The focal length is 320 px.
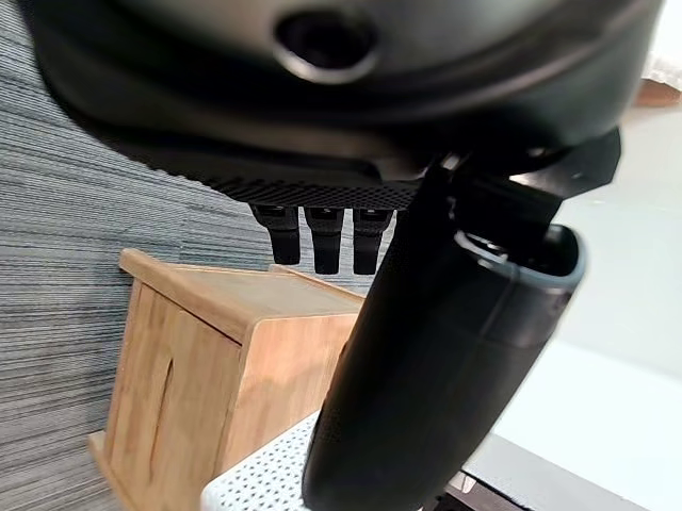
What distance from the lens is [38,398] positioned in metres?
0.56

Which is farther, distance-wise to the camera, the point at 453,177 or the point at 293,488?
the point at 293,488

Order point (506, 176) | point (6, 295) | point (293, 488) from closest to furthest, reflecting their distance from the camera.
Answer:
1. point (506, 176)
2. point (293, 488)
3. point (6, 295)

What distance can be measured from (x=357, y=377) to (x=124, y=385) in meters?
0.64

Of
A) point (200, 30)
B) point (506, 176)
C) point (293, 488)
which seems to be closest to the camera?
point (200, 30)

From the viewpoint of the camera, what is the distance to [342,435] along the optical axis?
0.237 ft

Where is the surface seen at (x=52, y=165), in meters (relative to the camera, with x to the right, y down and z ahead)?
(-0.464, -0.156, 0.489)

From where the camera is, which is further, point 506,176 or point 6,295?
point 6,295

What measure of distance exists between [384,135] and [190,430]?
478mm

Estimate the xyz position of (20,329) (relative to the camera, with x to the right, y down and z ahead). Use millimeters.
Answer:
(-544, 100, 516)

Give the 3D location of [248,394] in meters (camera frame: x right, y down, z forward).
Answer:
(-0.122, 0.144, 0.366)

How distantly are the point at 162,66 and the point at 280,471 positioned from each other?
1.383 feet

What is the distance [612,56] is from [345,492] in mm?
94

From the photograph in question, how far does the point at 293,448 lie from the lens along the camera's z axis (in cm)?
40.1

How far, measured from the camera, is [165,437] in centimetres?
45.3

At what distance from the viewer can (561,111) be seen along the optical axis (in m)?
0.05

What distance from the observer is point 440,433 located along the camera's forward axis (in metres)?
0.07

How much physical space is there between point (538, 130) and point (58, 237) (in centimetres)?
69.2

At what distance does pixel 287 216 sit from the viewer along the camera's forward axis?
0.15m

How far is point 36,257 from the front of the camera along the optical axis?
0.51 m

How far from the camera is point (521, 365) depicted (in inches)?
2.40

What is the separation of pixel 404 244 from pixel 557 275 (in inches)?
1.15
